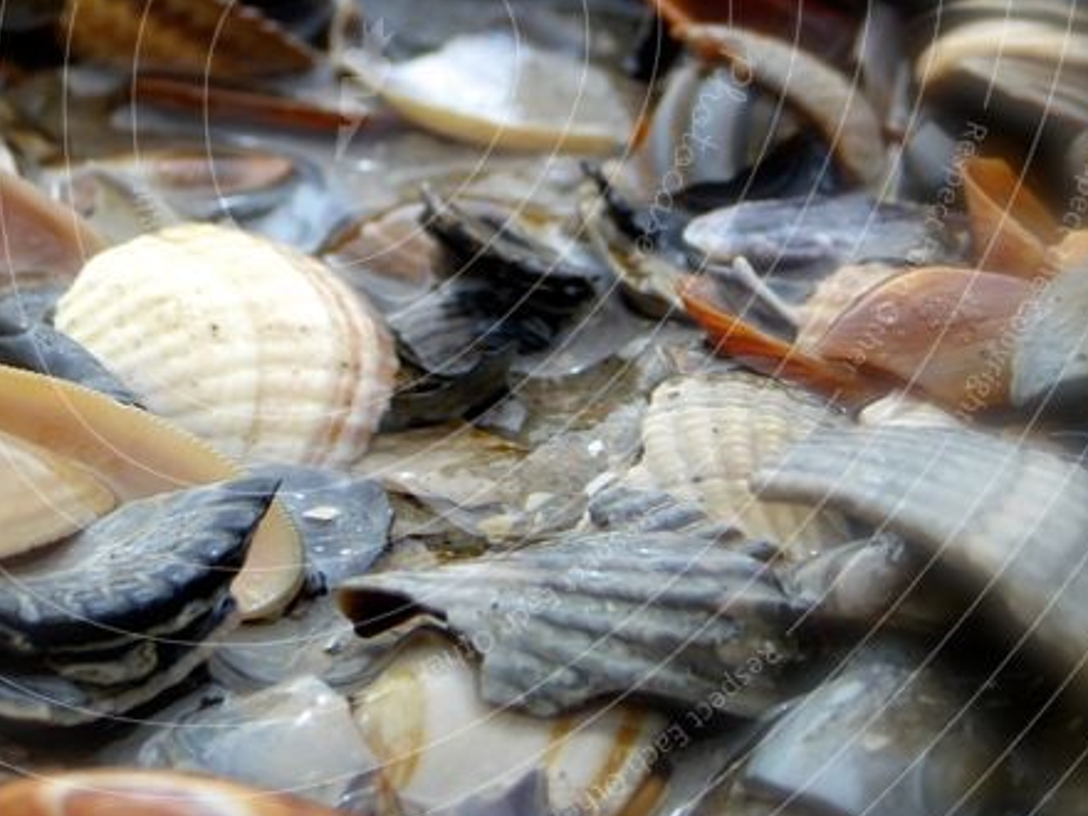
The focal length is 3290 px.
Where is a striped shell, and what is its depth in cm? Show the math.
Pixel: (236, 342)
Edge pixels: (80, 275), (384, 406)
Span in pixels = sqrt((384 - 80)**2 + (406 - 275)**2) = 331 px
Real span ~ 2.9 cm
Depth = focal length * real span / span in pixels = 3290 * 2.9 / 331 = 28.8 cm
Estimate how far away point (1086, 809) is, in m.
0.238
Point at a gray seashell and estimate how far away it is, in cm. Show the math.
Pixel: (607, 616)
Edge pixels: (344, 607), (794, 621)
Span in pixels = sqrt((794 - 344)**2 + (621 - 607)**2) = 450 px
Real span ~ 3.4 cm
Depth = focal length * real span / span in pixels = 3290 * 3.4 / 450 = 24.9 cm
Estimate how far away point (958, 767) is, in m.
0.241
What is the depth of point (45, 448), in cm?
26.5
